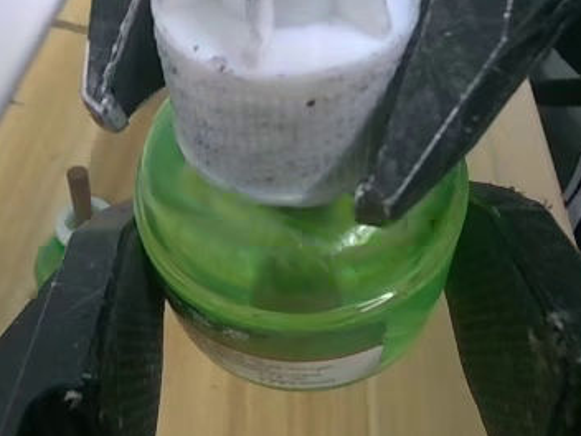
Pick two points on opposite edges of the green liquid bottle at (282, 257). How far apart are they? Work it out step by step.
Physical size ≈ 3.6 cm
Edge pixels: (137, 227), (441, 291)
Size in pixels = sqrt((441 - 137)^2 + (291 - 227)^2) = 311 px
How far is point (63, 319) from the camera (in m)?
0.066
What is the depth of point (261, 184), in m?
0.062
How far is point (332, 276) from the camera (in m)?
0.068
